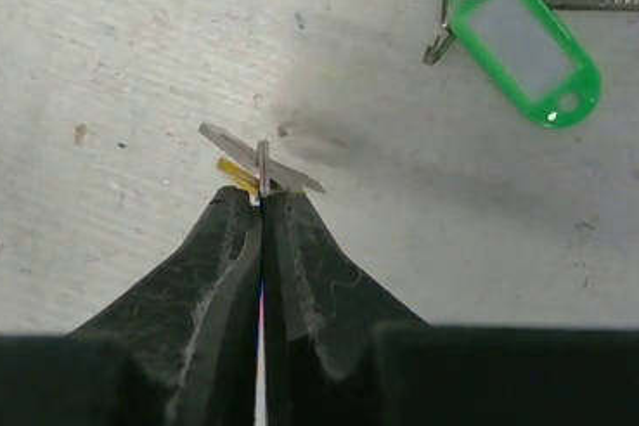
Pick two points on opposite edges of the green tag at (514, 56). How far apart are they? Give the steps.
Physical size ≈ 2.2 cm
Edge pixels: (490, 77), (558, 21)
Size in the image = sqrt((558 - 490)^2 + (77 - 21)^2) = 88 px
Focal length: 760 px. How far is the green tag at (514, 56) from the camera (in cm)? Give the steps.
Depth = focal length * physical size / size in the image = 760 * 2.2 / 88 = 19.0 cm
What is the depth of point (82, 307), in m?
0.242
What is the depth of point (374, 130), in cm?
20.9
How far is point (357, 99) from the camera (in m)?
0.208
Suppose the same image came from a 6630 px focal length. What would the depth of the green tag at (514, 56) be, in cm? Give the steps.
Depth = focal length * physical size / size in the image = 6630 * 2.2 / 88 = 165.8 cm
